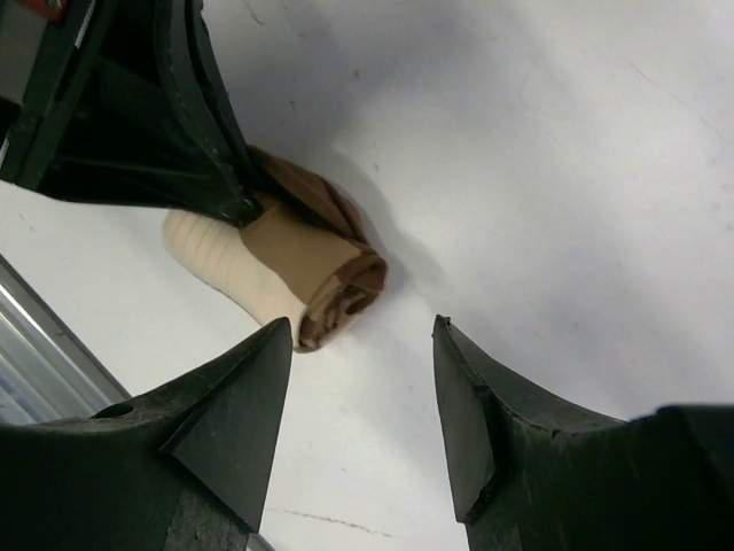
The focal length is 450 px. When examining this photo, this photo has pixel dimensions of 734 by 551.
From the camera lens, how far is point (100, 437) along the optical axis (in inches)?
1.92

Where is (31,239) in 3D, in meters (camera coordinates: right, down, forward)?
(-0.200, -0.020, 0.259)

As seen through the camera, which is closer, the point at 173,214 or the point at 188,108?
the point at 188,108

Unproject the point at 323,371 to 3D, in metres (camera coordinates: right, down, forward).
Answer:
(-0.028, 0.053, 0.245)

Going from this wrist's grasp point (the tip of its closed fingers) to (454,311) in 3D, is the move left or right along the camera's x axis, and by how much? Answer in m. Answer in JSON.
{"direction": "right", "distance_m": 0.043}

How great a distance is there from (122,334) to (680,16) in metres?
0.311

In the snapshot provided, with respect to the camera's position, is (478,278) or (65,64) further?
(478,278)

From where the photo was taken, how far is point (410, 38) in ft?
0.592

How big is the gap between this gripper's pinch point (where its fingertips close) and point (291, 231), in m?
0.057

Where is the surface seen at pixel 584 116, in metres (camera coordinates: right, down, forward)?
(0.082, -0.062, 0.176)

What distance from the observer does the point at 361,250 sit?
0.180 meters

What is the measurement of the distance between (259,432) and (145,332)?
0.618 feet

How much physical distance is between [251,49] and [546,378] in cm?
20.3

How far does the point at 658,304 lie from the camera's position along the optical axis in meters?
0.195

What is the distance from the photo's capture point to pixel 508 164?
0.189 meters

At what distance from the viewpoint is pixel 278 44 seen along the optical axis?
0.630 feet

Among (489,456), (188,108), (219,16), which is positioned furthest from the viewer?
(219,16)

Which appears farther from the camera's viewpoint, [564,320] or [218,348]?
[218,348]

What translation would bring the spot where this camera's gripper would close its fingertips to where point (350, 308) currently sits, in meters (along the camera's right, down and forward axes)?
(-0.006, -0.003, 0.052)

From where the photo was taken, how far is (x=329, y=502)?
0.279 meters

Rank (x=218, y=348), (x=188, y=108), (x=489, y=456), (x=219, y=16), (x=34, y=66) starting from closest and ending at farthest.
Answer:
(x=489, y=456) < (x=34, y=66) < (x=188, y=108) < (x=219, y=16) < (x=218, y=348)

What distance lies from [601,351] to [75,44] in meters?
0.219

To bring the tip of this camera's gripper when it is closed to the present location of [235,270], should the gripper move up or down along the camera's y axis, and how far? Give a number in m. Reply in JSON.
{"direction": "up", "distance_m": 0.020}

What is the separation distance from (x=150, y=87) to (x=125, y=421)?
0.315ft

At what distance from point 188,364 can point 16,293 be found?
120 mm

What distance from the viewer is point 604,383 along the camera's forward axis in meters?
0.212

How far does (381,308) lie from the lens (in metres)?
0.225
